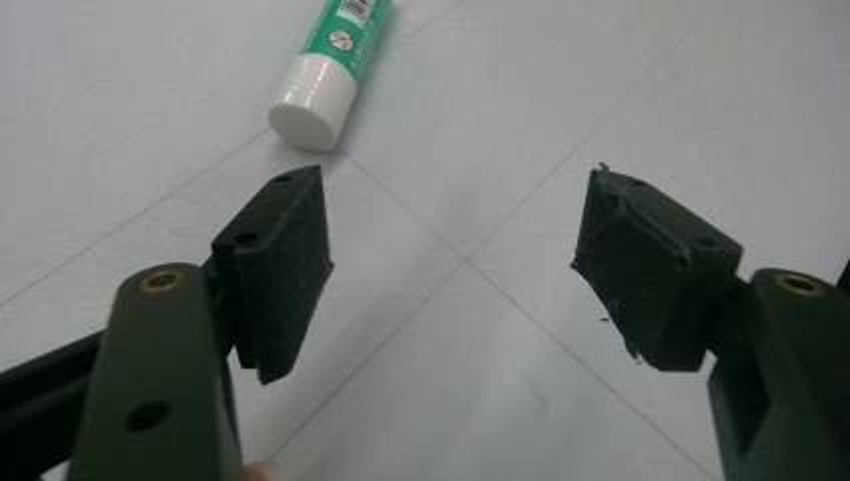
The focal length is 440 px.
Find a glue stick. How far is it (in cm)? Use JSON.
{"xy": [333, 61], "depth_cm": 15.8}
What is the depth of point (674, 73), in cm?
20.7
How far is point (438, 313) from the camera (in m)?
0.15
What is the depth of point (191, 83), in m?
0.18
